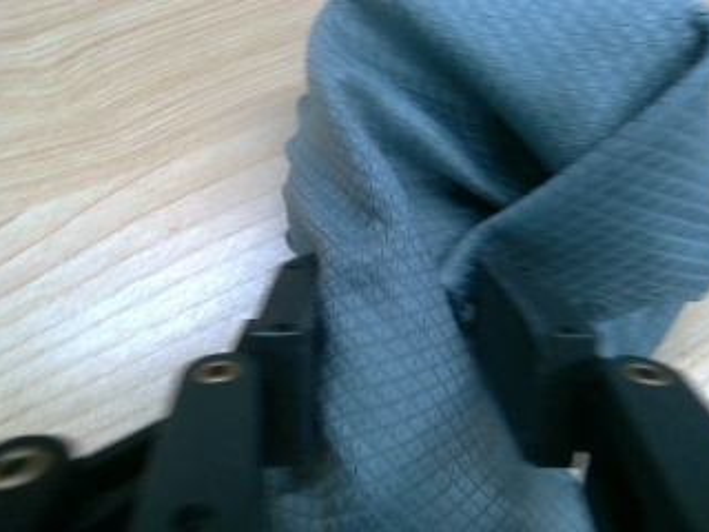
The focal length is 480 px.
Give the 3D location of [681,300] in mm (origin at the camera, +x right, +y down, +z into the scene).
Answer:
(69, 7, 100)

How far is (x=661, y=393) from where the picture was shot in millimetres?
63

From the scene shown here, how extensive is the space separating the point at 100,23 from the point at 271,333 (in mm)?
135

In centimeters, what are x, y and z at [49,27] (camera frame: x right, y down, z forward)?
(-9.6, -7.5, 15.1)

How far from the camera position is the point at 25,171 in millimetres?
130

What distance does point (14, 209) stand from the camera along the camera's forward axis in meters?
0.125

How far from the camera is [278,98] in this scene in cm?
14.0

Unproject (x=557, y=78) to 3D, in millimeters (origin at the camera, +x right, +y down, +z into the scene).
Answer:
(37, -34, 88)

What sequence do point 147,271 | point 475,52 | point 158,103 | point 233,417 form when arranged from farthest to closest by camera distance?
point 158,103 > point 147,271 > point 475,52 > point 233,417

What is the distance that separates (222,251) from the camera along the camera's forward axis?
0.397 feet

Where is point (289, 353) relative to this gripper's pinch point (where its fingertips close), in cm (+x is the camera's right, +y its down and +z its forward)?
(-2.0, 0.6, -4.0)

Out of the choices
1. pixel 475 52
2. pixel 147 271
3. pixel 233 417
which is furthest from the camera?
pixel 147 271

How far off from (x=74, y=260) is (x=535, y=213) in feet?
0.356

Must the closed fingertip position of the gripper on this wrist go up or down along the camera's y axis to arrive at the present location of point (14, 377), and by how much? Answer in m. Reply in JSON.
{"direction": "down", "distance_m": 0.018}

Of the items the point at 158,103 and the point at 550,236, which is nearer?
the point at 550,236

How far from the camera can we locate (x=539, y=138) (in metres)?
0.090

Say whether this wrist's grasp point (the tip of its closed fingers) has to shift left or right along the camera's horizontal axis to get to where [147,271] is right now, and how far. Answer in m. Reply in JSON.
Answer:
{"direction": "left", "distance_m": 0.061}

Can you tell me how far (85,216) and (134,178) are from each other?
0.016 metres

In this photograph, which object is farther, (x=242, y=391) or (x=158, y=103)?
(x=158, y=103)

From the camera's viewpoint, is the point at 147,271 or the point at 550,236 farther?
the point at 147,271

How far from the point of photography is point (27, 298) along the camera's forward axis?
11.6 centimetres

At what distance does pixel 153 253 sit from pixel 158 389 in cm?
3.4

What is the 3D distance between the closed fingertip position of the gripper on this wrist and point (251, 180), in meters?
0.051

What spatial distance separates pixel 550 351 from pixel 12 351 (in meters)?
0.116

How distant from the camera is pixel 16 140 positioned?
134mm

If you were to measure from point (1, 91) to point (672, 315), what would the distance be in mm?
186

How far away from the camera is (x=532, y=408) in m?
0.073
